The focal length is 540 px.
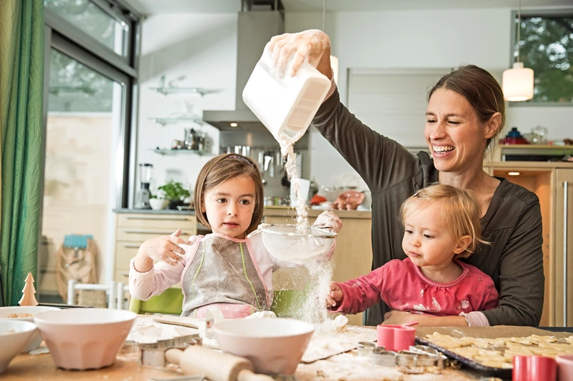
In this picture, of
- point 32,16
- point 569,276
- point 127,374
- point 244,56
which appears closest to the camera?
point 127,374

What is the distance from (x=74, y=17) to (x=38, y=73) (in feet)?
3.65

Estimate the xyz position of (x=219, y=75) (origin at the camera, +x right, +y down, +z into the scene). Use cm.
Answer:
(-64, -111, 521)

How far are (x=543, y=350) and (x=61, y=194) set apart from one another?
395cm

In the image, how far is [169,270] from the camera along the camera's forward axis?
1547 millimetres

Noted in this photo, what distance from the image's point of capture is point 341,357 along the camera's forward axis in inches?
35.3

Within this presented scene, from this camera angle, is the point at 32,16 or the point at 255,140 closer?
the point at 32,16

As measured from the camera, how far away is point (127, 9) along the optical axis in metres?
5.13

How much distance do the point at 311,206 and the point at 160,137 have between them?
1.77 meters

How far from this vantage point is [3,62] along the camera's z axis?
2930 mm

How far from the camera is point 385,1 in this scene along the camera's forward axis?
193 inches

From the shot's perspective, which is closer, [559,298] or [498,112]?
[498,112]

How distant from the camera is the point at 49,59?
147 inches

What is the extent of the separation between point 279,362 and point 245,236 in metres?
0.98

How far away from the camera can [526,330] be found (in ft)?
3.64

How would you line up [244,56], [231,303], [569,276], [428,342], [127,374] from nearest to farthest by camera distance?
1. [127,374]
2. [428,342]
3. [231,303]
4. [569,276]
5. [244,56]

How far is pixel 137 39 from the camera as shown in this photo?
209 inches

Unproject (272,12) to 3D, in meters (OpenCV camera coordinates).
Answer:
(-0.12, -1.60, 4.89)

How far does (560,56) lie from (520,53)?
0.36 m

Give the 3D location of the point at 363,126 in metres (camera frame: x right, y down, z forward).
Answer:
(0.24, -0.20, 1.72)

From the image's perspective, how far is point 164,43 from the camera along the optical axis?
534 cm

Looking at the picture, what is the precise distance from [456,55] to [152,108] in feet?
9.60

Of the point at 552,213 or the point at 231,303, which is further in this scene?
the point at 552,213
